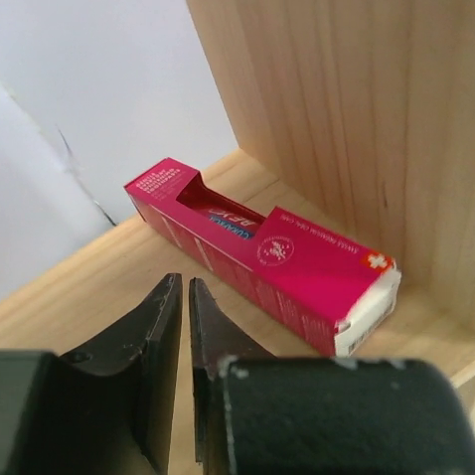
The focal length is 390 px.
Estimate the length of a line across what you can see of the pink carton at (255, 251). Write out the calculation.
Actual size ≈ 4.9 cm
Edge pixels: (230, 286), (286, 210)
Size in pixels = √((286 - 230)² + (286 - 210)²) = 94 px
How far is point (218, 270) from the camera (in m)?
0.208
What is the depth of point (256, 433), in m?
0.030
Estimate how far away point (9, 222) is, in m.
0.489
